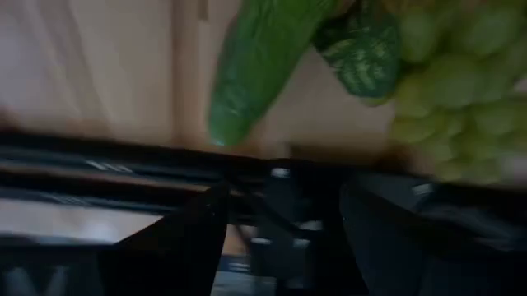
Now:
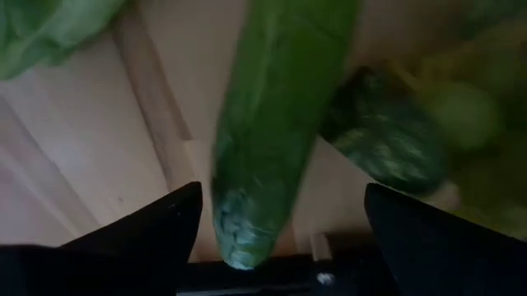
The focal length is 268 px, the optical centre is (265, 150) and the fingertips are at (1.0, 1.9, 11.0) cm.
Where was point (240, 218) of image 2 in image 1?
[241, 87]
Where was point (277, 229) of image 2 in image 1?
[256, 115]
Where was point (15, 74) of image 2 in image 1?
out of view
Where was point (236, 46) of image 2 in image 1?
out of view
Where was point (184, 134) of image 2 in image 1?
[202, 15]
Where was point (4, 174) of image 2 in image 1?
out of view
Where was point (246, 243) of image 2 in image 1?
[233, 113]
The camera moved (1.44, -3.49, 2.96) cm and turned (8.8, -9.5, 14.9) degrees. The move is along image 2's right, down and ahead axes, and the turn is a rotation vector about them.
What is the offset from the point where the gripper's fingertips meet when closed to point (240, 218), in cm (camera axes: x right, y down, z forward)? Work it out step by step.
Same point in image 1: (241, 87)
Lens distortion: small
Corrected for the turn = (241, 87) rotated by (-8.8, 9.5, -14.9) degrees = (275, 131)
Disparity in y = 131 − 218 = -87 px
Pixels from centre = 131 − 150 = -19 px
Depth = (focal length × move down − pixels from centre × move ahead) ÷ disparity = (268 × (-3.49) − (-19) × 2.96) ÷ (-87) = (-935.32 − (-56.24)) ÷ (-87) = -879.08 ÷ (-87) = 10.1 cm
Right of the camera = (x − centre x) × depth ÷ focal length = (240 − 265) × 10.1 ÷ 268 = -0.9 cm
Down from the camera = (y − centre y) × depth ÷ focal length = (218 − 150) × 10.1 ÷ 268 = 2.6 cm
Offset = (right, down, depth) − fingertips = (-0.9, 2.6, 10.1) − (1.0, 1.9, 11.0) = (-1.9, 0.7, -0.9) cm
Between the fingers? yes
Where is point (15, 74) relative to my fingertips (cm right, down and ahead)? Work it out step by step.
Same point in image 1: out of view, so can't triangulate
Depth ≈ 9.0 cm
Right of the camera ≈ -8.5 cm
Down from the camera ≈ -2.6 cm
Offset = (right, down, depth) − fingertips = (-8.5, -2.6, 9.0) − (1.0, 1.9, 11.0) = (-9.5, -4.5, -2.0) cm
Between the fingers? no
